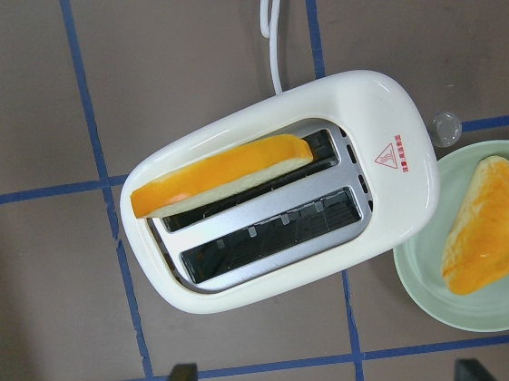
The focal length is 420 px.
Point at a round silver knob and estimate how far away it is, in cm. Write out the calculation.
Position in the image: (445, 128)
Edge pixels: (445, 112), (445, 147)
Apparent span = 147 - 112 = 35 px
Physical span ≈ 2.5 cm
Depth = focal length · physical span / apparent span = 420 · 2.5 / 35 = 30.0 cm
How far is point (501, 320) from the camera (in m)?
0.449
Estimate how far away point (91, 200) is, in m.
0.462
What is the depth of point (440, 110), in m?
0.426
